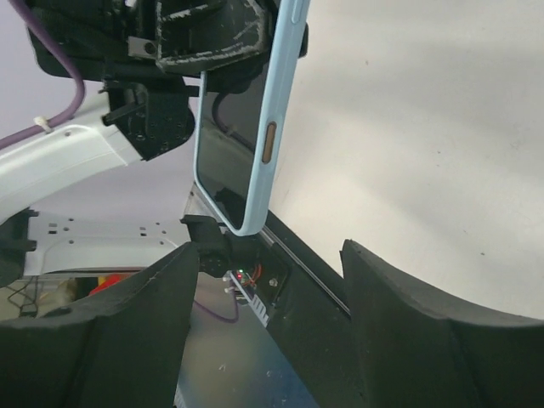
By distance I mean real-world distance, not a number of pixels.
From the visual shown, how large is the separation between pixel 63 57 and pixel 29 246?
22.4 cm

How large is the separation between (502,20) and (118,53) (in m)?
0.36

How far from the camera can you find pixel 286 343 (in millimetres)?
510

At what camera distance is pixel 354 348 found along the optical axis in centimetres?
41.8

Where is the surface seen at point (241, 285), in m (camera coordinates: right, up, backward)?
(-0.058, -0.143, -0.620)

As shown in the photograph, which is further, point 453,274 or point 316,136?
point 316,136

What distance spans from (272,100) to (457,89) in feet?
1.02

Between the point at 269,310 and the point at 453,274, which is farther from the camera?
the point at 269,310

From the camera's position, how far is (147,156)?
1.026 feet

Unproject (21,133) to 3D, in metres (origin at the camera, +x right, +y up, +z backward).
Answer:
(-0.218, 0.065, -0.285)

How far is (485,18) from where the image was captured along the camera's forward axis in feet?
1.12

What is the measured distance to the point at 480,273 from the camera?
0.32m

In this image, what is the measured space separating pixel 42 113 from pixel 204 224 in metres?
0.36

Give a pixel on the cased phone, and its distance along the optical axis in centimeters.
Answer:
(246,127), 15.7 centimeters

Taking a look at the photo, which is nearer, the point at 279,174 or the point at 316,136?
the point at 316,136

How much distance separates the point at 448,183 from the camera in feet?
1.16

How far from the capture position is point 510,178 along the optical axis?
31.1cm

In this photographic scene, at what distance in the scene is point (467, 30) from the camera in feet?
1.17
